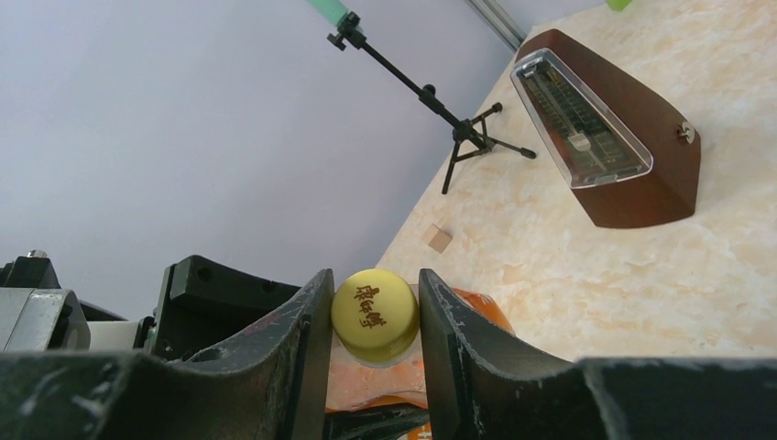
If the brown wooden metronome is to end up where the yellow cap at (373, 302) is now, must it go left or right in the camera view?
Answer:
left
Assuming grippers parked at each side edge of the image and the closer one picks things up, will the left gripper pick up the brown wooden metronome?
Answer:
no
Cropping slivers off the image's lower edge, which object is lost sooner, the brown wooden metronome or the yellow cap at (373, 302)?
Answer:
the yellow cap
